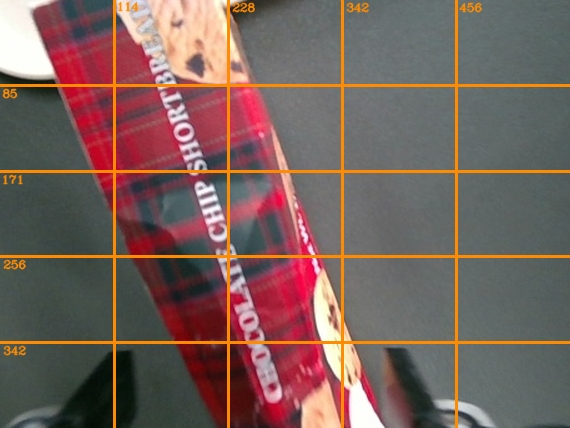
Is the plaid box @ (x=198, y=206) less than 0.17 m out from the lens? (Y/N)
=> Y.
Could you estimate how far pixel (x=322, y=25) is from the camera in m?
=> 0.193 m.
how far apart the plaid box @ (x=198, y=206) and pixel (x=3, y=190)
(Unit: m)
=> 0.123 m.
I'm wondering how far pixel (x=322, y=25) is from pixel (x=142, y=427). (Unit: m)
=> 0.184 m.
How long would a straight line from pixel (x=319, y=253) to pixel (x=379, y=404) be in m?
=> 0.069 m.
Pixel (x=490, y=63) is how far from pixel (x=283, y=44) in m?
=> 0.087 m.
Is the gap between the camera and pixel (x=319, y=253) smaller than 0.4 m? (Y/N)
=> Y.
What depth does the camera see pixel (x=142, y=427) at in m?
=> 0.207 m.
